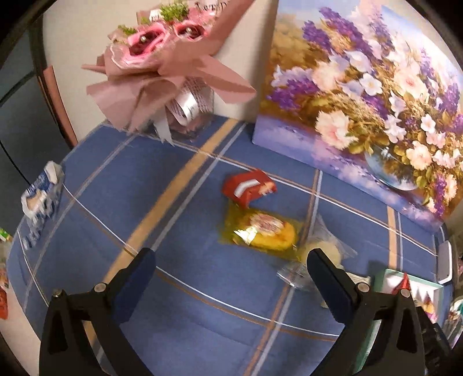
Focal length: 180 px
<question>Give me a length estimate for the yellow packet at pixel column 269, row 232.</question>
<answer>0.10m.</answer>
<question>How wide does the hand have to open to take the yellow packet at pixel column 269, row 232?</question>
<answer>0.05m.</answer>
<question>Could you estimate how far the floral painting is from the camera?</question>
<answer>0.21m.</answer>
